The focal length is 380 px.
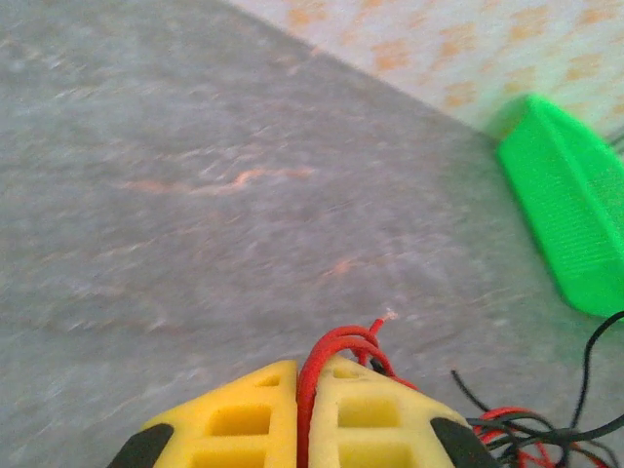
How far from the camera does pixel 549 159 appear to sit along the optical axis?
53.7cm

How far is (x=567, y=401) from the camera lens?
398 mm

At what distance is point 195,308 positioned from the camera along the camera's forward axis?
0.246 meters

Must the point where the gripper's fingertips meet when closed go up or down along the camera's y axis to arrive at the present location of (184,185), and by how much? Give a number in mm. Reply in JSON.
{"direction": "up", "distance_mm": 72}

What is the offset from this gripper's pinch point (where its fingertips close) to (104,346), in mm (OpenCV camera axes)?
(-112, 26, 115)

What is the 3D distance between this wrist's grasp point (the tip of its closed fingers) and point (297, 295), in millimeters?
198

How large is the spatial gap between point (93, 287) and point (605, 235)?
531 mm

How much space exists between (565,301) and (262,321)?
449 millimetres

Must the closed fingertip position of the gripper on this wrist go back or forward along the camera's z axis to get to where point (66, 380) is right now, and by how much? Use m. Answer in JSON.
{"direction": "forward", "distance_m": 0.098}

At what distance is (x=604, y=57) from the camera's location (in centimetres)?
57.6

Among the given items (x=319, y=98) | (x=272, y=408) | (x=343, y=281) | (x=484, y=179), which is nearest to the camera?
(x=272, y=408)

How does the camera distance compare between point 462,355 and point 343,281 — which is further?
point 462,355

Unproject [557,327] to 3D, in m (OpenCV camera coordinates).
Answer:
(0.306, 0.113, 0.465)

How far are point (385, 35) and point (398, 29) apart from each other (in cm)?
1.8

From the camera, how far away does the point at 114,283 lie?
22.8cm

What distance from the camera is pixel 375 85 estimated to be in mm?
553

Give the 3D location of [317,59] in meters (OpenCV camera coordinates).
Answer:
(0.013, -0.229, 0.500)

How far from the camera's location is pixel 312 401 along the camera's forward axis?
7.0cm

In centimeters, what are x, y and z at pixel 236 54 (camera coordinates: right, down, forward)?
(-7.7, -19.7, 41.5)

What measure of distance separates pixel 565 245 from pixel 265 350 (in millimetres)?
452

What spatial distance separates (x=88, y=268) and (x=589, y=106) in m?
0.786

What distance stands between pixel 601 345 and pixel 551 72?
408 mm

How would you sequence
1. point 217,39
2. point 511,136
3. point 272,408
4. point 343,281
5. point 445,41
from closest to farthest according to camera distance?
point 272,408 → point 343,281 → point 217,39 → point 445,41 → point 511,136

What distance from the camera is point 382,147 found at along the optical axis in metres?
0.471

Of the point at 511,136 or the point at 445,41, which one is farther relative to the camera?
the point at 511,136

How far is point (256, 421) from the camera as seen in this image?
0.238ft

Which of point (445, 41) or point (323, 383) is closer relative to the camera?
point (323, 383)
